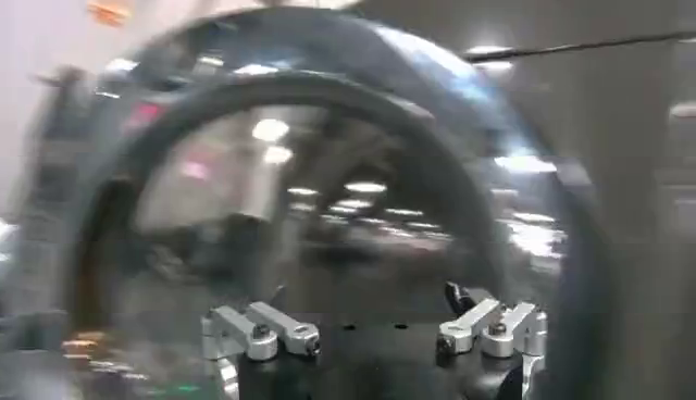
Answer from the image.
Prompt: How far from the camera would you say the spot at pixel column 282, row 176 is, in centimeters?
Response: That's 23cm.

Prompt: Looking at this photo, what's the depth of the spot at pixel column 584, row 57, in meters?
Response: I'd say 0.36m.

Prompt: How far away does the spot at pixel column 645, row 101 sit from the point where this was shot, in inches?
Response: Approximately 12in.

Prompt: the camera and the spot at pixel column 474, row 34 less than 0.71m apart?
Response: Yep

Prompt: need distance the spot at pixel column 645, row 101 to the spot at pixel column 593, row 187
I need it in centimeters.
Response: The distance is about 9cm.

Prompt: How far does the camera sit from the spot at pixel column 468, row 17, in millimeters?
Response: 433mm from the camera.

